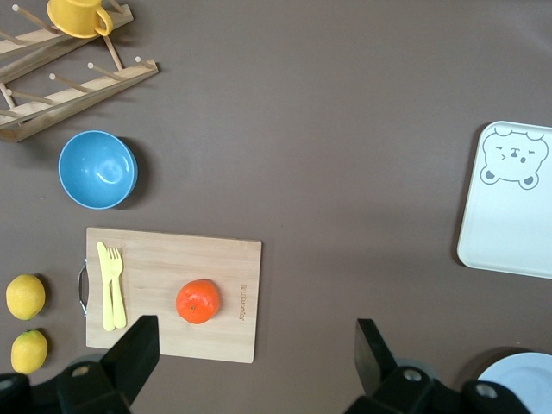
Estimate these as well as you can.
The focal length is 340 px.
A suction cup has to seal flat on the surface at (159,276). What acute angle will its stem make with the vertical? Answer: 1°
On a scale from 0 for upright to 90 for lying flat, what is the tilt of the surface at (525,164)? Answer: 90°
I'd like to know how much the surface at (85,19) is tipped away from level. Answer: 68°
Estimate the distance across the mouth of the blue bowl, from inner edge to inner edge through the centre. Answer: 12.1 cm
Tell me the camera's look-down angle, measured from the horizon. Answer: 84°
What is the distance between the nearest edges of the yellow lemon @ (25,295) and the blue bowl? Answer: 17.5 cm
